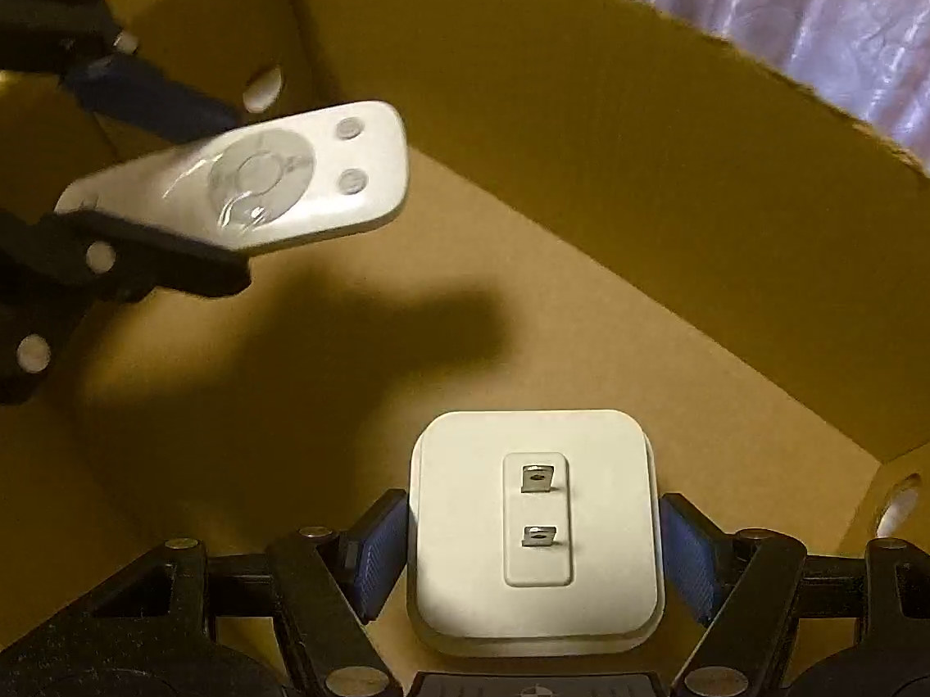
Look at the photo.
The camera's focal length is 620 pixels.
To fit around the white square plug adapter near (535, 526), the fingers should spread 53 millimetres.
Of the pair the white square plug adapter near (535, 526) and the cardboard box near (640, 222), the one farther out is the cardboard box.
